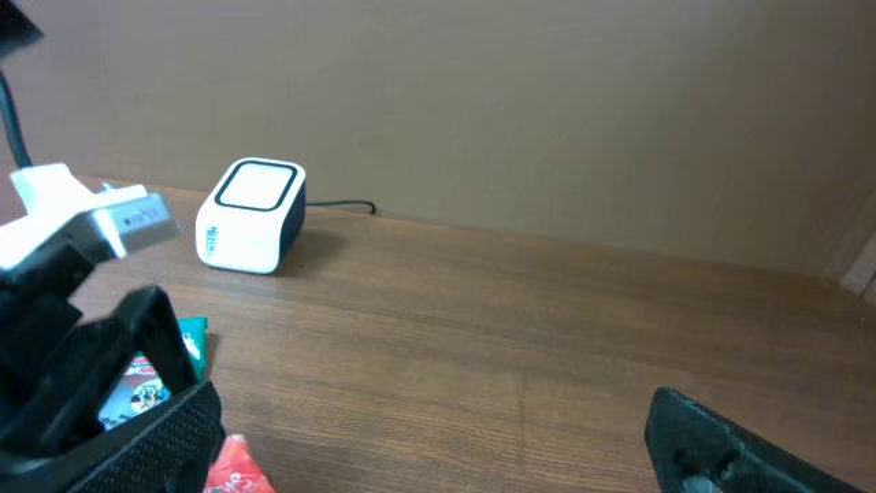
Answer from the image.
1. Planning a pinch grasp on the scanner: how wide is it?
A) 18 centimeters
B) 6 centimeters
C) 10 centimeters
C) 10 centimeters
